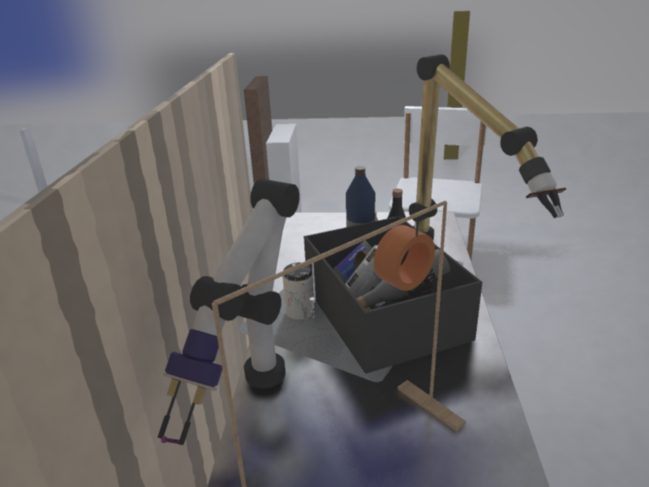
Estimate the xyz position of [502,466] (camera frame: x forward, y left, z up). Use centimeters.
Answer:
(100.2, -33.2, -41.5)

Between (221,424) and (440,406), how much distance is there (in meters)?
0.756

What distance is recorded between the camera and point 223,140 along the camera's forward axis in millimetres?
1631

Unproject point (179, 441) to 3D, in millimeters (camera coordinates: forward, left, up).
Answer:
(973, 262, -359)

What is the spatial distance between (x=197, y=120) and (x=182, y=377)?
27.00 inches

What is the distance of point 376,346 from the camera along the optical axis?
1211 millimetres

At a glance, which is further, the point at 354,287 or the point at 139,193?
the point at 354,287

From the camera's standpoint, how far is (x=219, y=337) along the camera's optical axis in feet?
2.278

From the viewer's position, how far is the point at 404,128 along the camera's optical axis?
2851mm

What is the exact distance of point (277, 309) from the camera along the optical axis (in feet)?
3.783

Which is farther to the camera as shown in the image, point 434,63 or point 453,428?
point 434,63

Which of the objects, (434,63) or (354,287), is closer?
(354,287)

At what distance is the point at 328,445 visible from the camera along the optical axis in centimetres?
106.0

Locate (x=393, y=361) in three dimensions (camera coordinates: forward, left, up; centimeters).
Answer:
(125.2, -16.0, -27.5)

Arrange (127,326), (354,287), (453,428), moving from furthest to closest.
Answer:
1. (354,287)
2. (453,428)
3. (127,326)

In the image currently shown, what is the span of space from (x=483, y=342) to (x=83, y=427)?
35.72 inches

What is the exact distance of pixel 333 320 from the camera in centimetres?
138.8

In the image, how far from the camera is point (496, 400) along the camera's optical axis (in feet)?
3.767

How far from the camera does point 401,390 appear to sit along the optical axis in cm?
117.5

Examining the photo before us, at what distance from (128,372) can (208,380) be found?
145mm

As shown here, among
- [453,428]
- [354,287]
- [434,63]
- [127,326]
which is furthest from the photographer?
[434,63]

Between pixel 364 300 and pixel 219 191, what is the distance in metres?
0.598

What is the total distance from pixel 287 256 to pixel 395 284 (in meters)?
0.864
